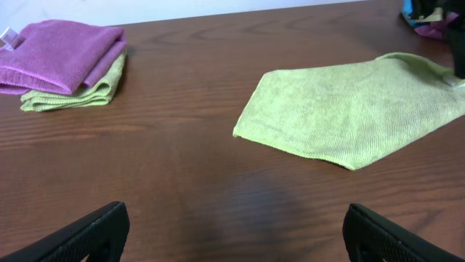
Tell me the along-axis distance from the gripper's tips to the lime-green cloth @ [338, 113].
Approx. 0.230 m.
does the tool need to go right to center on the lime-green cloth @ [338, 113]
Yes
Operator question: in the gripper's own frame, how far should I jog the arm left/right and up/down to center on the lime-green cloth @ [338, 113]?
0.143 m right, 0.048 m down.
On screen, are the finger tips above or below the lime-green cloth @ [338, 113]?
Below.
